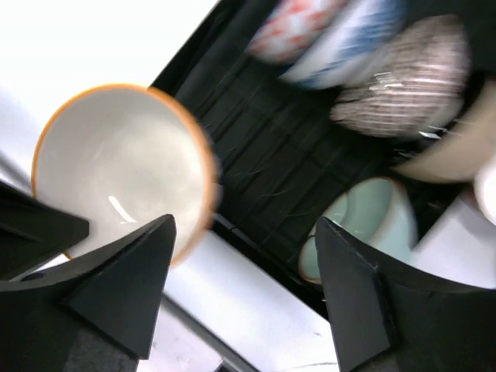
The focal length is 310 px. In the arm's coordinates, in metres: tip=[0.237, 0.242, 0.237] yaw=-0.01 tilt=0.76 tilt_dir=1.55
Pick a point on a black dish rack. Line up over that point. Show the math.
Black dish rack: at (288, 160)
Going straight down, the gripper lands at: (248, 180)
Offset right in the picture ≈ 0.046 m
Offset up in the picture ≈ 0.023 m
Picture right, in the arm's axes = (cos(yaw), sin(yaw)) = (cos(-0.01), sin(-0.01)) = (1.000, -0.010)
Picture up, in the arm's axes = (-sin(yaw), cos(yaw)) = (0.010, 1.000)
Move = offset right × picture right + offset up × picture up = 0.046 × (1.000, -0.010) + 0.023 × (0.010, 1.000) = (0.046, 0.023) m
Target = tip + move = (0.237, 0.242) + (0.046, 0.023) = (0.283, 0.265) m
Length of the move = √(0.046² + 0.023²) = 0.051 m
Lined up before the move (within 0.02 m)? 0.051 ≥ 0.02, so no
